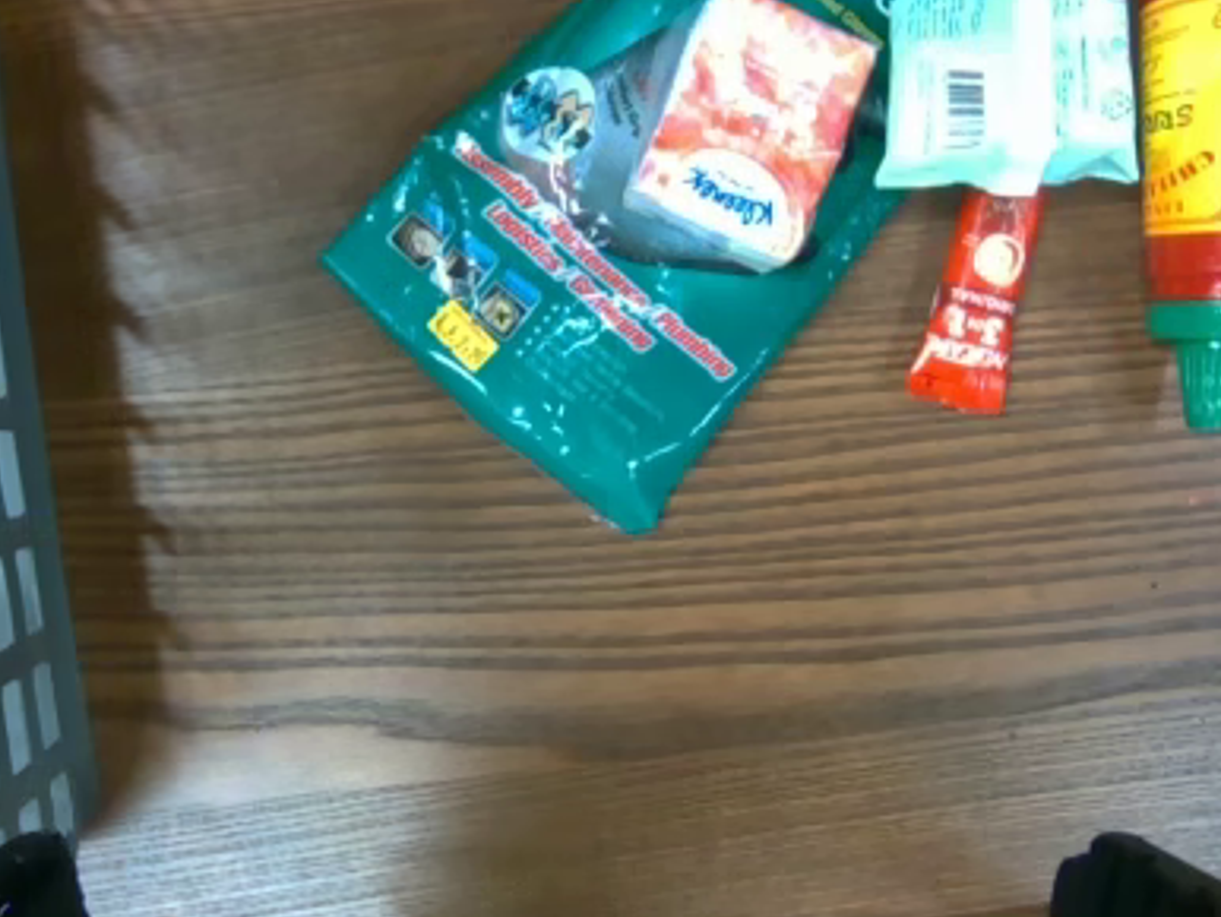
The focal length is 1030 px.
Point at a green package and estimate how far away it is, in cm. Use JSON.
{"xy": [605, 238], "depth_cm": 32.6}
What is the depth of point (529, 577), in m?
0.364
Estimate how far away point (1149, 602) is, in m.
0.366
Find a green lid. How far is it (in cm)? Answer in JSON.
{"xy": [1209, 330], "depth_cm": 32.3}
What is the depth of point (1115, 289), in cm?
35.5
